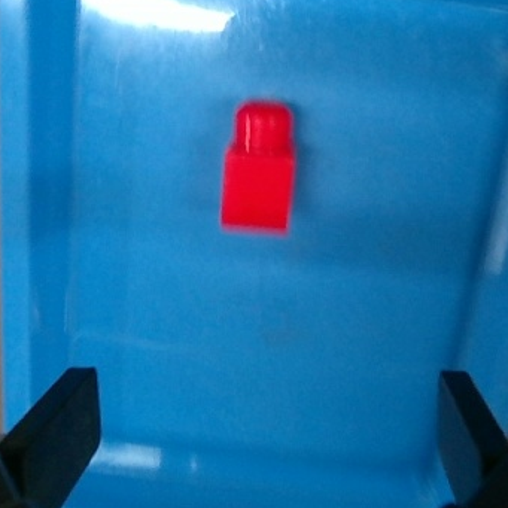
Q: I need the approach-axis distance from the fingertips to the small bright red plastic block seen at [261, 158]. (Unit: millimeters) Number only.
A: 97
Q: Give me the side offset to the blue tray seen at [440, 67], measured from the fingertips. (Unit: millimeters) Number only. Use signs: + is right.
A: +75
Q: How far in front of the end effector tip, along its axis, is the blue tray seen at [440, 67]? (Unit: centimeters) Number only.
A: 12.2
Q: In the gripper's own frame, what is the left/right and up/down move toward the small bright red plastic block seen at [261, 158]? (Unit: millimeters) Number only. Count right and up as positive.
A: (-9, +66)
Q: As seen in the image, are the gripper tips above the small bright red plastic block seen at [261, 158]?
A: no
